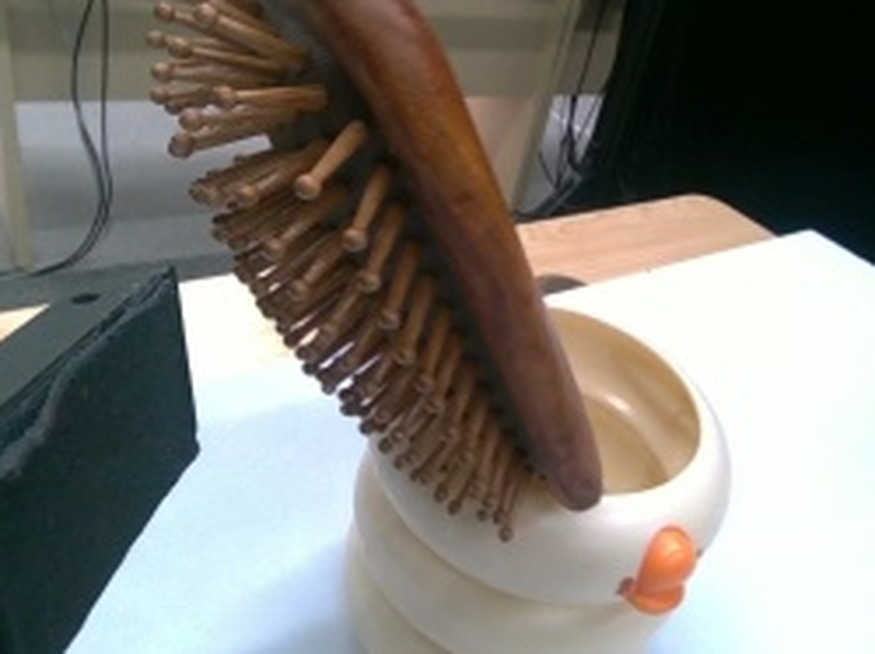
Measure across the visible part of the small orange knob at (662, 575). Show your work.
True size ≈ 2.2 cm
Edge pixels: (640, 611), (689, 534)
Apparent size = √((689 - 640)² + (611 - 534)²) = 91 px
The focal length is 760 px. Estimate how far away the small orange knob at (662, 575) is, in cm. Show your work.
Depth = focal length × true size / apparent size = 760 × 2.2 / 91 = 18.4 cm
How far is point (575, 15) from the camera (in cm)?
179.4
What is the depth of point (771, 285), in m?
0.51
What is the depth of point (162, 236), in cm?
159.2
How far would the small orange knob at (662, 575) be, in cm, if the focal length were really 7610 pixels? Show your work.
Depth = focal length × true size / apparent size = 7610 × 2.2 / 91 = 184.0 cm
